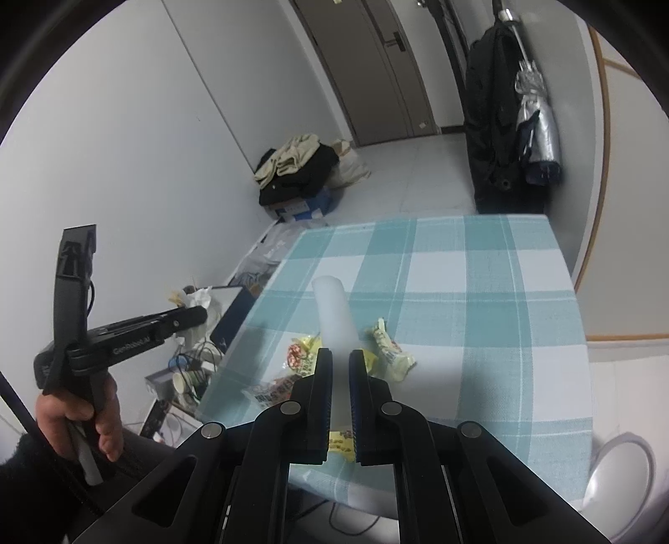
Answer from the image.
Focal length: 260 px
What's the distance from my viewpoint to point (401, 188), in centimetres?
Approximately 137.4 cm.
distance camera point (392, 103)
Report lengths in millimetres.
Approximately 1851 mm.
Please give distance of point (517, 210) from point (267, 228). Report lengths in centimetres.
Approximately 127.1 cm.
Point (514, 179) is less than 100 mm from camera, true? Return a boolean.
False
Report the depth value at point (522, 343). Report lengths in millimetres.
Approximately 196 mm.
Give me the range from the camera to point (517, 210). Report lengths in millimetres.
Approximately 387 mm.
